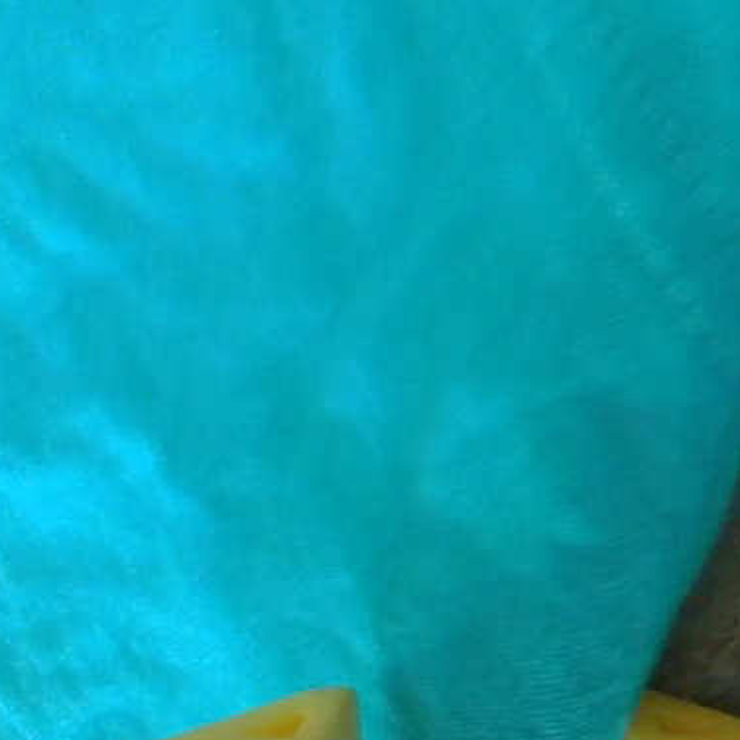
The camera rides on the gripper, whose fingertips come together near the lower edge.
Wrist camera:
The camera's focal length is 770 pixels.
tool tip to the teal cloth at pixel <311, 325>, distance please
~55 mm

